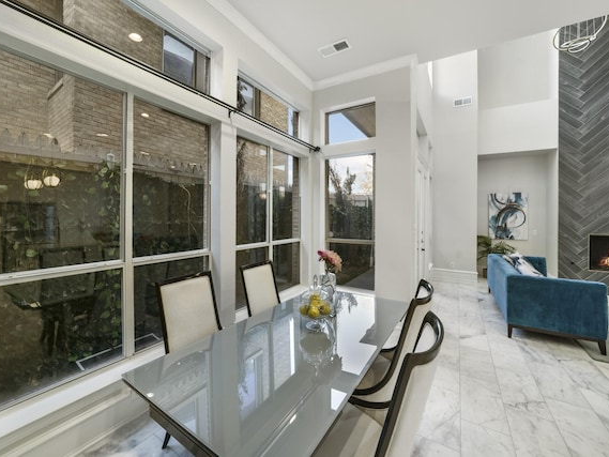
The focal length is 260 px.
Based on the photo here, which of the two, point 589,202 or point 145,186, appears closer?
point 145,186

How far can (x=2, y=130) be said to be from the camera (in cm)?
159

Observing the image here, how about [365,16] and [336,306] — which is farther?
[365,16]

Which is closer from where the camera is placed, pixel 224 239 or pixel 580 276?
pixel 224 239

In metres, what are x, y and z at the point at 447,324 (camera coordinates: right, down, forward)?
(2.02, 1.35, 3.62)

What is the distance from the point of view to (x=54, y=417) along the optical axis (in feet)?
5.25

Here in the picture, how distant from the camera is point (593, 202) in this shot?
16.5 ft

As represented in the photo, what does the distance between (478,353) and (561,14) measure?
3.56 meters

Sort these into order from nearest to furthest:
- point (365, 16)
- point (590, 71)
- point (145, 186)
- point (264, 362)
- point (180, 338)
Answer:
point (264, 362) → point (180, 338) → point (145, 186) → point (365, 16) → point (590, 71)

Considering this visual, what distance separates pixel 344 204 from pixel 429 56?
7.28 feet

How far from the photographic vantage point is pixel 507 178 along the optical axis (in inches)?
249

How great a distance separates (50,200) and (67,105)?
2.16ft

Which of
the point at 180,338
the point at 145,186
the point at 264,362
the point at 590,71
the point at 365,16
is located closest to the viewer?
the point at 264,362

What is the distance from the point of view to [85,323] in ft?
6.27

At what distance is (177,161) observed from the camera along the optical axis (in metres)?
2.46

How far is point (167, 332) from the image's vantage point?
5.54 feet

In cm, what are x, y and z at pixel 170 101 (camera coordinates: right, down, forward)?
(-108, -104, 221)

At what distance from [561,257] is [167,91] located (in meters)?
7.50

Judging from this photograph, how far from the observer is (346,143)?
3.81m

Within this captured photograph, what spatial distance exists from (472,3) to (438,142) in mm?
4123

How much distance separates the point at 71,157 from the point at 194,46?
154cm

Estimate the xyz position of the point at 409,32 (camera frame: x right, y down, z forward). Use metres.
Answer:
(1.17, -2.17, 2.87)

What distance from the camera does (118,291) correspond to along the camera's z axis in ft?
6.75
